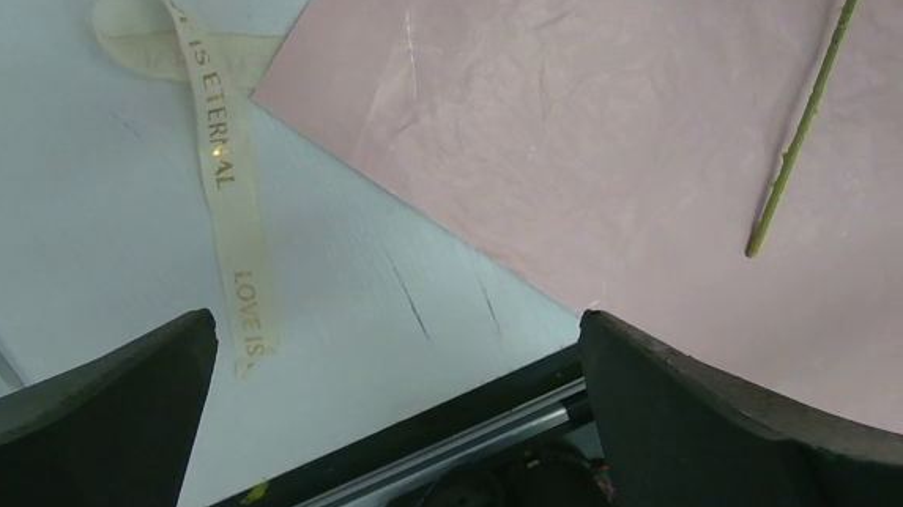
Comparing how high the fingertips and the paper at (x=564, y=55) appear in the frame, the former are lower.
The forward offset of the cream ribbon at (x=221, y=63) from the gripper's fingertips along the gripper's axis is 17.7 cm.
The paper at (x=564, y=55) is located 22.3 cm from the end effector's fingertips.
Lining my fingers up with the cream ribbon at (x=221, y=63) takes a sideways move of 8.6 cm left.
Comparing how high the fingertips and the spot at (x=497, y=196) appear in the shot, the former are lower.
